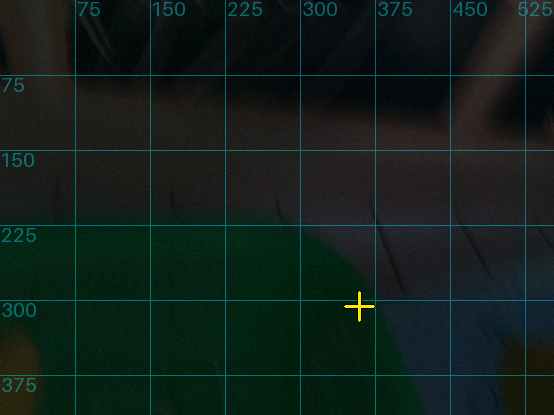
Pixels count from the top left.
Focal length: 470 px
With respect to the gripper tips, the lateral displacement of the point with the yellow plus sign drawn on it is 0.055 meters right.
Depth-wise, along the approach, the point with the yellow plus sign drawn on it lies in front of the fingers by 0.148 meters.
